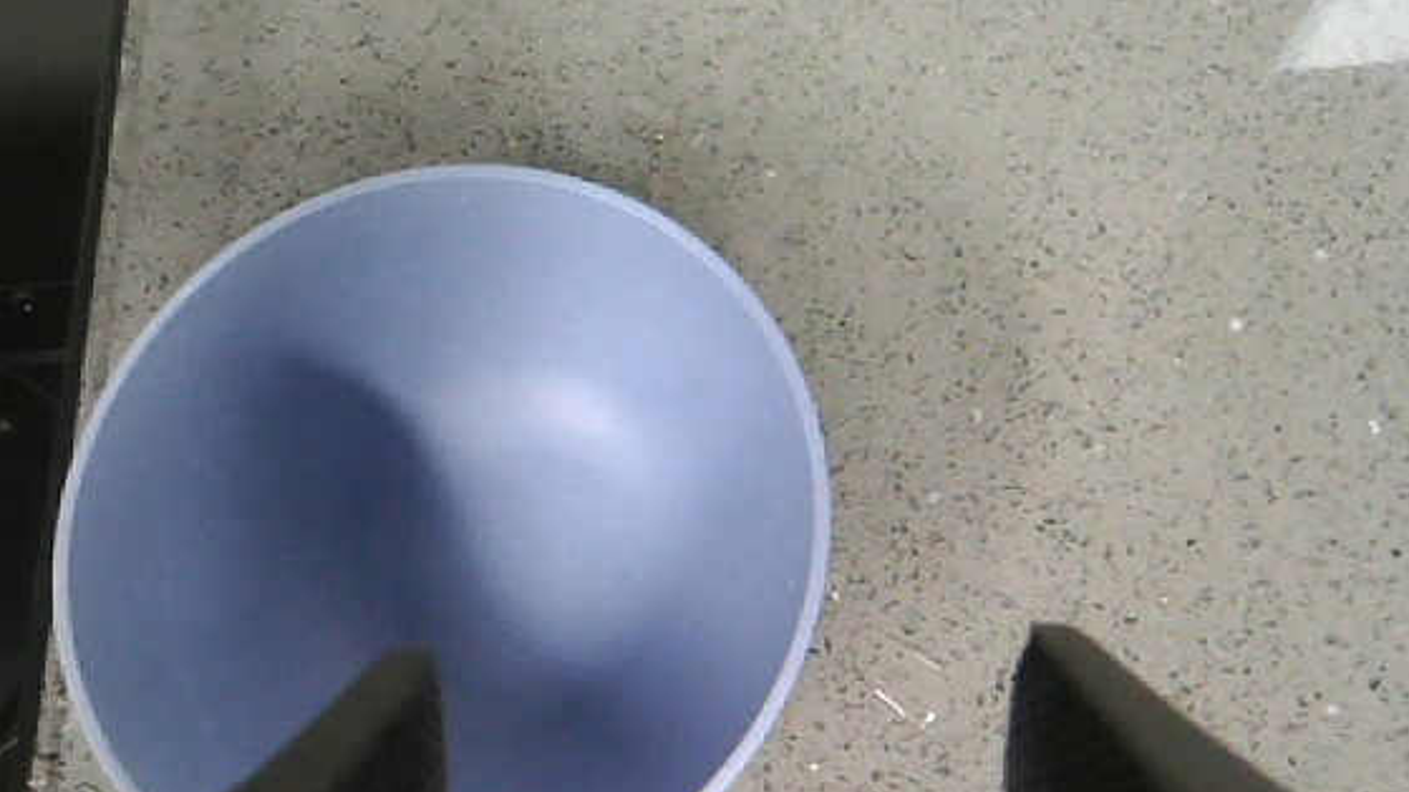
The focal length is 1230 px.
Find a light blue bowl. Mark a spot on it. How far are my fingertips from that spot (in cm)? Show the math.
Where the fingertips would meet: at (740, 727), depth ≈ 11.7 cm
Light blue bowl: at (467, 412), depth ≈ 30.6 cm
Forward = object depth - fingertip depth = 30.6 - 11.7 = 18.9 cm
Right of the fingertips ≈ -6.7 cm
Down from the fingertips ≈ -2.7 cm
Distance = sqrt(forward^2 + right^2 + down^2) = sqrt(18.9^2 + (-6.7)^2 + (-2.7)^2) = 20.2 cm
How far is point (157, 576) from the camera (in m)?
0.258
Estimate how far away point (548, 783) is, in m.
0.257
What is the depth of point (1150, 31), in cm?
34.6
